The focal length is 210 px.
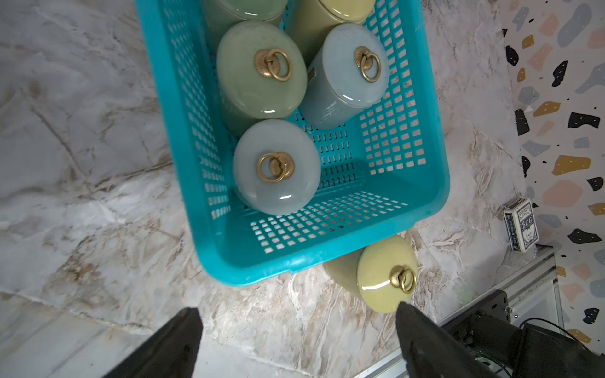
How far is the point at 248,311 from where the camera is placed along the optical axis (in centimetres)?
26.2

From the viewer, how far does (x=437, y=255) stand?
37.7 centimetres

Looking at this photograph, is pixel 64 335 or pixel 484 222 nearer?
pixel 64 335

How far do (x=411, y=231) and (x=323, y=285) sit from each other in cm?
17.5

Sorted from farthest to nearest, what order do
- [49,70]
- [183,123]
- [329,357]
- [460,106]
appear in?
[460,106] → [329,357] → [49,70] → [183,123]

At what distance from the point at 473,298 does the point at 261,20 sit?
543 millimetres

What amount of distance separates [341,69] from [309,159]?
0.089 m

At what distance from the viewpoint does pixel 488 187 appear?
429 mm

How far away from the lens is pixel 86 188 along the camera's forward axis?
0.209 metres

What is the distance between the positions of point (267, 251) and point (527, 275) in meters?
0.624

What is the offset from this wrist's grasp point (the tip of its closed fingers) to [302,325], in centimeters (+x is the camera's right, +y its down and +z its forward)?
(0.5, 11.3, 19.1)

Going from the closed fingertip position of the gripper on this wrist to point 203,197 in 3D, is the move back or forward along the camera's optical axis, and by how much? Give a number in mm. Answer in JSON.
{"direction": "forward", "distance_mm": 56}

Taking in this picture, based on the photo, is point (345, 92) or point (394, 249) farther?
point (394, 249)

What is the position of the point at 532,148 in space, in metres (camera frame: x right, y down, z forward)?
(0.553, -0.105, 0.502)

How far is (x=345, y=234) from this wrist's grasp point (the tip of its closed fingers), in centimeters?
10.7

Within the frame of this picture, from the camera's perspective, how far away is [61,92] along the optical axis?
0.204 metres

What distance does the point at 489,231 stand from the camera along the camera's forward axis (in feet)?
1.408

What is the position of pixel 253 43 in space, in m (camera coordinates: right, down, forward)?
(-0.037, -0.116, 0.173)

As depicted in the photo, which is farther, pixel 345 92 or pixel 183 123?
pixel 345 92

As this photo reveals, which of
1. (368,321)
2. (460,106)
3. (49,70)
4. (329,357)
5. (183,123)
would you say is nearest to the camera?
(183,123)

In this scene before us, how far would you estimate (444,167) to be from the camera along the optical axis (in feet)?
0.753

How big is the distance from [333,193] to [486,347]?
378 millimetres

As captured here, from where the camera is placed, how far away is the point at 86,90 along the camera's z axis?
0.690 ft

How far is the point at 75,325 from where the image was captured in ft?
0.672

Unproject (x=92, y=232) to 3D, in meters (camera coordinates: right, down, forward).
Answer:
(-0.206, 0.034, 0.210)

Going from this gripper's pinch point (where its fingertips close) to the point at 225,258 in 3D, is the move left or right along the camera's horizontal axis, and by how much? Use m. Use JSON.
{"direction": "left", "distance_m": 0.056}

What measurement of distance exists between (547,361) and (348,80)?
44.3 centimetres
